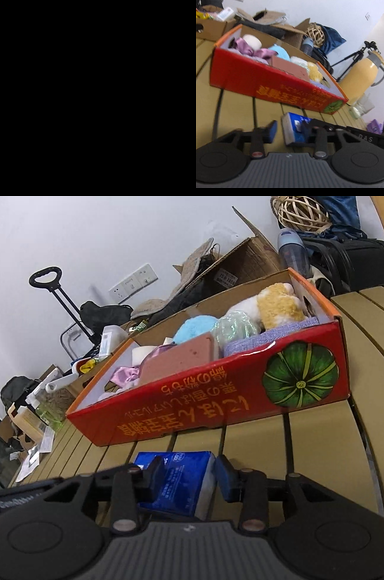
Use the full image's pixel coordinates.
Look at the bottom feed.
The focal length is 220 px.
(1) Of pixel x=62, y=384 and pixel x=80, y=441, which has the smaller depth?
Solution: Pixel x=80, y=441
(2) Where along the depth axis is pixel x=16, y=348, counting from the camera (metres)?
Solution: Approx. 1.291 m
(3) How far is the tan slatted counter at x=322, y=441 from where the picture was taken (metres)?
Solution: Approx. 0.132 m
